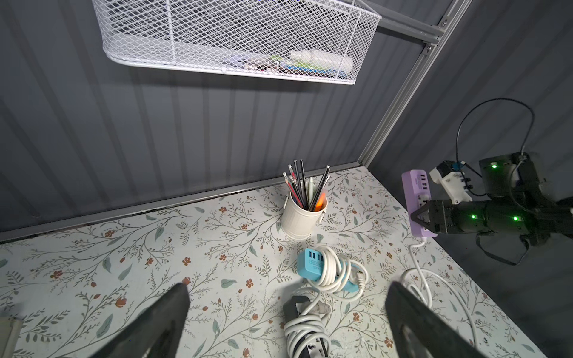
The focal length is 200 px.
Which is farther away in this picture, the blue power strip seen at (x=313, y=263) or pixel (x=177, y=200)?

pixel (x=177, y=200)

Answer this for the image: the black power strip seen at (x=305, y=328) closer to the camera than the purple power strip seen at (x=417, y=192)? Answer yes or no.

yes

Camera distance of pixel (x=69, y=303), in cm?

34.1 cm

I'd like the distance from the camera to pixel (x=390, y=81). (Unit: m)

0.641 m

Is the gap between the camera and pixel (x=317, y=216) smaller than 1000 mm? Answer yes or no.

yes

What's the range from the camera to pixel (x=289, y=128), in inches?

22.6 in

